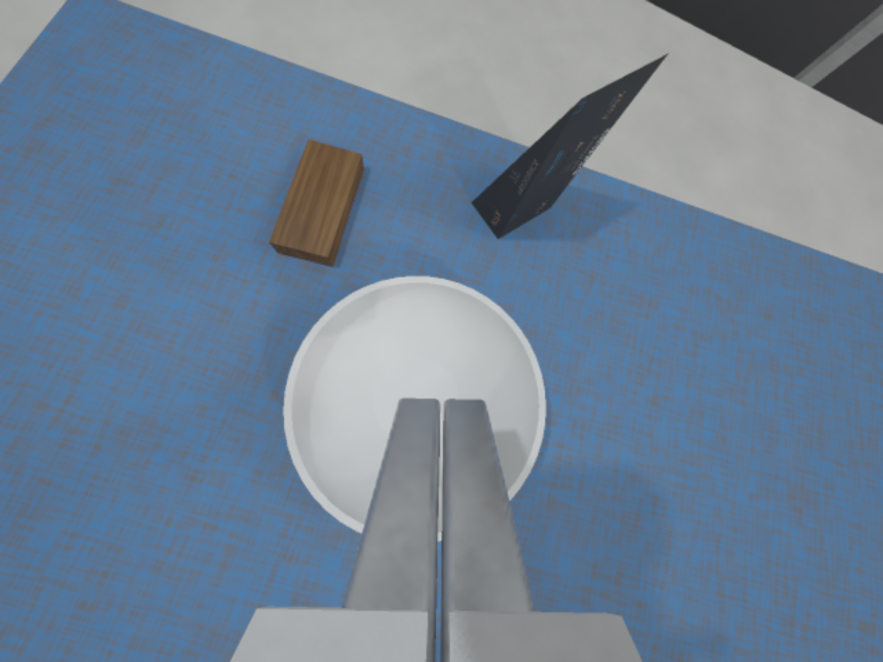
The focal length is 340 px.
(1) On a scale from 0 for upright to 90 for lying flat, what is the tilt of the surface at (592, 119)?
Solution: 0 deg
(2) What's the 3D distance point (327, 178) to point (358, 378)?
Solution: 4.9 inches
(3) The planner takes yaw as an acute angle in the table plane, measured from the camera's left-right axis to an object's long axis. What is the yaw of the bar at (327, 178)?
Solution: 77 deg
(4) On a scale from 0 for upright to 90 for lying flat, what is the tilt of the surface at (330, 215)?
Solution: 90 deg
